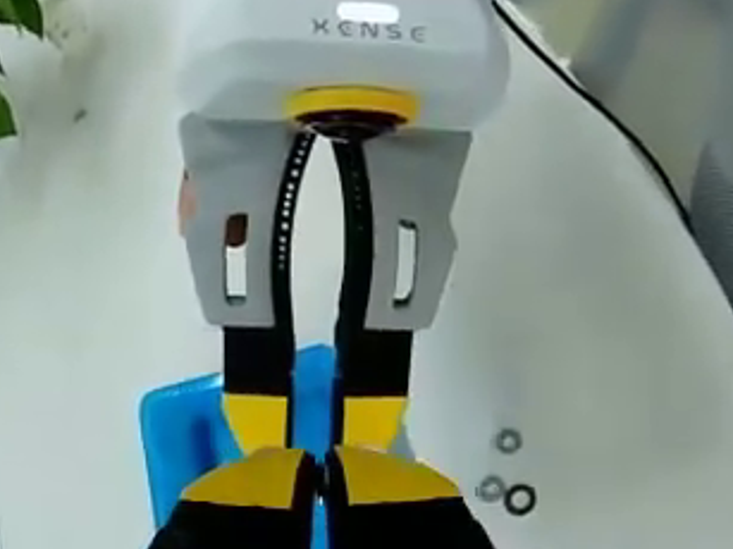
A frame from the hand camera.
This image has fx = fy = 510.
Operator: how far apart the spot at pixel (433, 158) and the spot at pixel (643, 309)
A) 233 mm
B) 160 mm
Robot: A
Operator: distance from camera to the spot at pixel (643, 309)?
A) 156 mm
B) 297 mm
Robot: B
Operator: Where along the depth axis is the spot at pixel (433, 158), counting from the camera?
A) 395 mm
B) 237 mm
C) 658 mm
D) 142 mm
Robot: D
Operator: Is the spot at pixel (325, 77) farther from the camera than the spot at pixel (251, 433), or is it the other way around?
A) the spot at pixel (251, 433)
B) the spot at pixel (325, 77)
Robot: A
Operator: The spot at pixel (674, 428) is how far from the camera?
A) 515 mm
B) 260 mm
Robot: B
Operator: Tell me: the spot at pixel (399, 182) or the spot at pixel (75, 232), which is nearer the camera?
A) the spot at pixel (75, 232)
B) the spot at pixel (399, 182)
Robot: B
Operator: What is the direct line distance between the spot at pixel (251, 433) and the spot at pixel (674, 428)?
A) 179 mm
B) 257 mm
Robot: B
